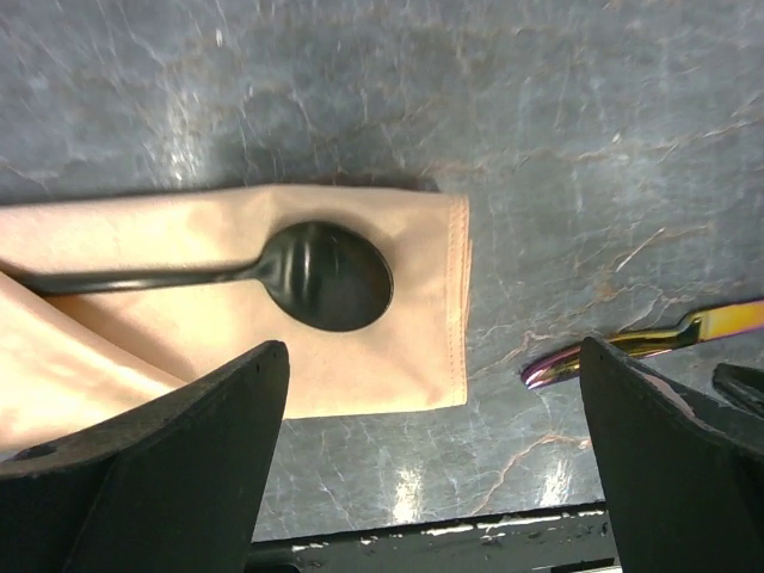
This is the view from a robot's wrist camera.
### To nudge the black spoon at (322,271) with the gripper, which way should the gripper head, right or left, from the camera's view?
left

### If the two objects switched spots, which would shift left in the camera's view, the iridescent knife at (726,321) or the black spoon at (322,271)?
the iridescent knife

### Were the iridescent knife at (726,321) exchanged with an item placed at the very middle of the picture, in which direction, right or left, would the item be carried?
right

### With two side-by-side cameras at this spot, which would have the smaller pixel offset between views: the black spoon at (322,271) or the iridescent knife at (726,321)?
the iridescent knife

